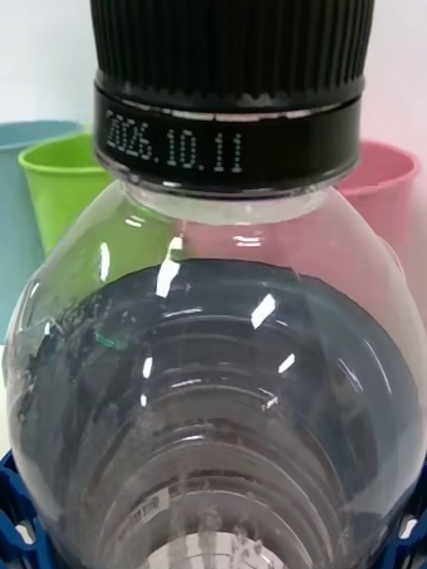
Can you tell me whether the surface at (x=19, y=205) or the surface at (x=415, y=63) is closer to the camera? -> surface at (x=415, y=63)
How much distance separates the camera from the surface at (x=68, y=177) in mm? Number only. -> 362
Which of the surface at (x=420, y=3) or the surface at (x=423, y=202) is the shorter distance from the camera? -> surface at (x=420, y=3)
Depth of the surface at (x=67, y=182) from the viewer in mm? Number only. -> 365
